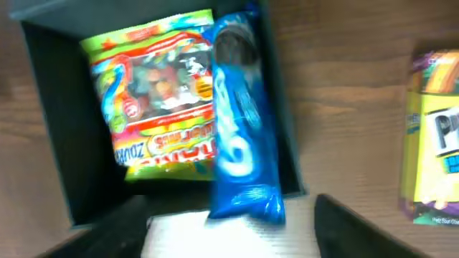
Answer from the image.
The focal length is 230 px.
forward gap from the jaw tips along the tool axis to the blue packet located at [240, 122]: 9 centimeters.
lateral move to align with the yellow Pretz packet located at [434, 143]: Right: 17 centimeters.
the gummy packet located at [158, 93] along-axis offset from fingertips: 15 centimeters.
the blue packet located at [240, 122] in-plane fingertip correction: Right: 1 centimeter, then up: 0 centimeters.
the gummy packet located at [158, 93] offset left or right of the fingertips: Left: 7 centimeters.
